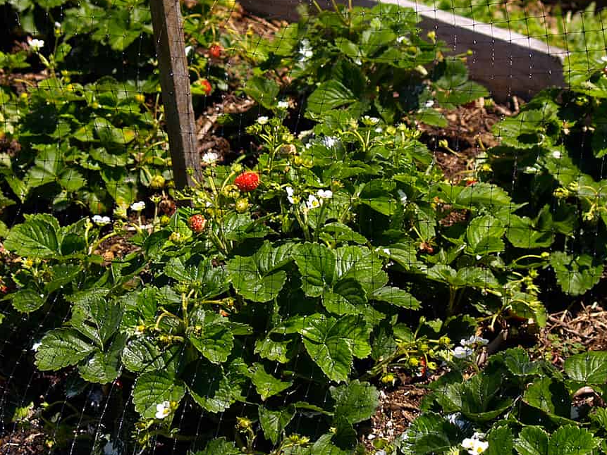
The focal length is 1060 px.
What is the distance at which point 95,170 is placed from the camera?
3.41 m

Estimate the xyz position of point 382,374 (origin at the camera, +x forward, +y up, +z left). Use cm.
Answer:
(288, -40, -22)

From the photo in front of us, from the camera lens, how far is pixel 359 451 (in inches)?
103

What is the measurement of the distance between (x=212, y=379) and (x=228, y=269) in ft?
0.94

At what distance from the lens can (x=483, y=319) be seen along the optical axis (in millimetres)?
3027

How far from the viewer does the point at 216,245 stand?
108 inches

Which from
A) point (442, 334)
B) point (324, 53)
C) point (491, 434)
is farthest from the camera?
point (324, 53)

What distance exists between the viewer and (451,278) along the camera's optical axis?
114 inches

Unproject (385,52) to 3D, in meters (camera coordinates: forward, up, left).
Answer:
(3.48, 0.57, -0.27)

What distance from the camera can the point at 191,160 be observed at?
10.6ft

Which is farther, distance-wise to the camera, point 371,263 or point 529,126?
point 529,126

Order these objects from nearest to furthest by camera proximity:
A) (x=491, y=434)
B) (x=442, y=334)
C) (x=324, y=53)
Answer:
(x=491, y=434) → (x=442, y=334) → (x=324, y=53)

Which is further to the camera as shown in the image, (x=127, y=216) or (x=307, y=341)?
(x=127, y=216)

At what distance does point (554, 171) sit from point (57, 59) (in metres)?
1.67

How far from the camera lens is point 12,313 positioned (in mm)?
3024

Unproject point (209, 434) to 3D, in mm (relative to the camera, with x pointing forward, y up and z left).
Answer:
(2637, -519, 234)

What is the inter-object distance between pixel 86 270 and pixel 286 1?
1.85m

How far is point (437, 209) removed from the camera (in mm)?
3155

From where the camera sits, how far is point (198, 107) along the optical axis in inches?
152

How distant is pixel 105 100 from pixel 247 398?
4.21 ft

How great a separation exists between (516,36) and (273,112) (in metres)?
1.09

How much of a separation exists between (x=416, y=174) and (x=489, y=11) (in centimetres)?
165

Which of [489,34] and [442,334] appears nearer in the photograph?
[442,334]
